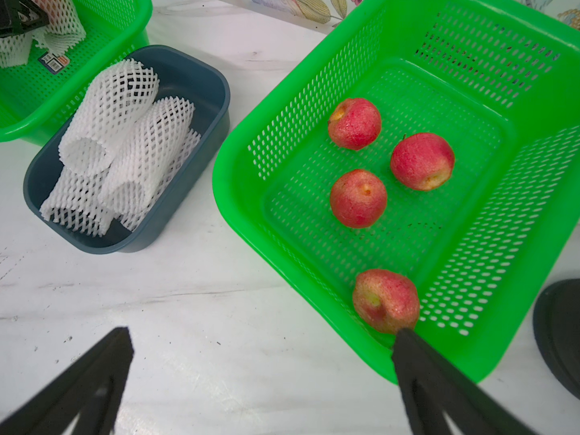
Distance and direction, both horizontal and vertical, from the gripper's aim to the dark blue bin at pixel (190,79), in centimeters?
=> Left by 10.1 cm and up by 5.4 cm.
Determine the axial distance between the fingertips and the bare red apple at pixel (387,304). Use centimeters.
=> 11.6 cm.
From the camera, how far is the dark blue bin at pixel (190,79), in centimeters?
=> 37.7 cm.
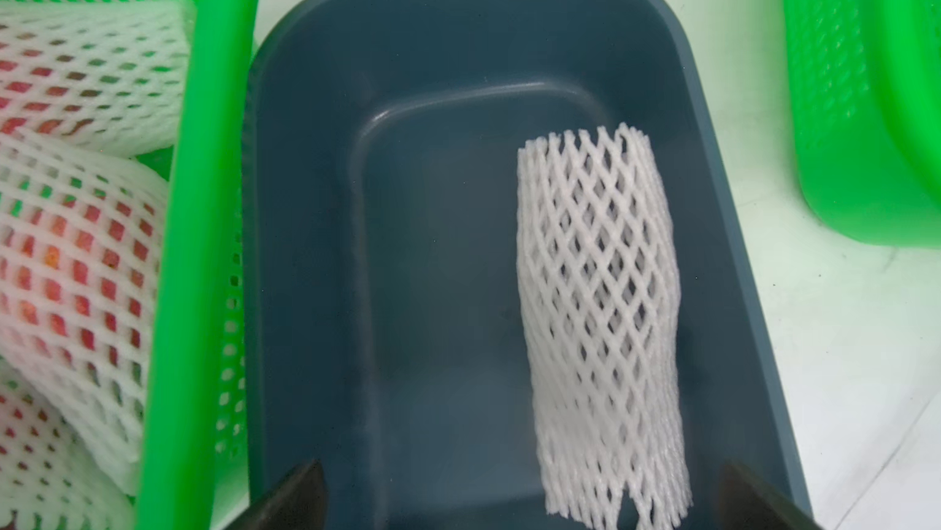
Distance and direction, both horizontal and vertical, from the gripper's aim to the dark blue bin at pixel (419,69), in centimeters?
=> Left by 4.8 cm and up by 7.2 cm.
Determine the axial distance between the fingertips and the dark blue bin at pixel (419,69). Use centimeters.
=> 14.5 cm.
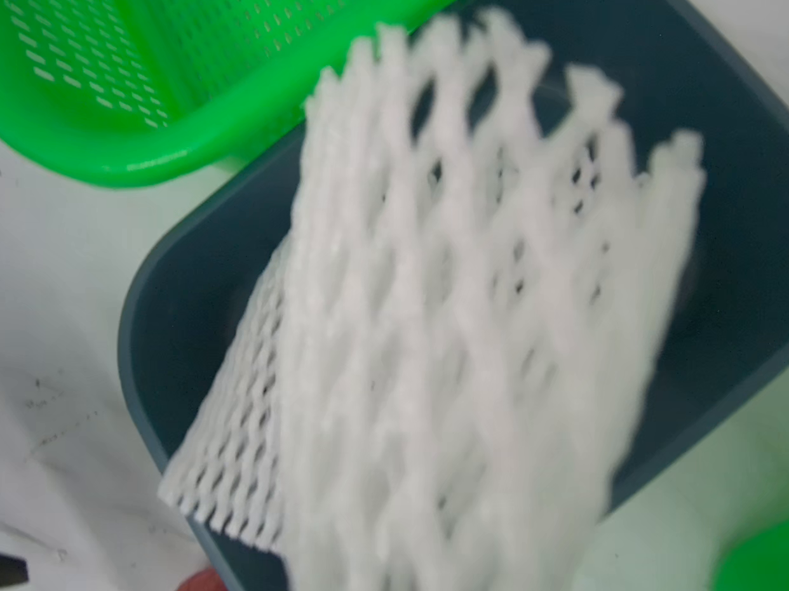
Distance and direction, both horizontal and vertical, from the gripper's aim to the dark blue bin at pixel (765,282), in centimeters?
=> Right by 14.2 cm and up by 1.6 cm.
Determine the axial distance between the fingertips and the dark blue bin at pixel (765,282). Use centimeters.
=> 8.8 cm.
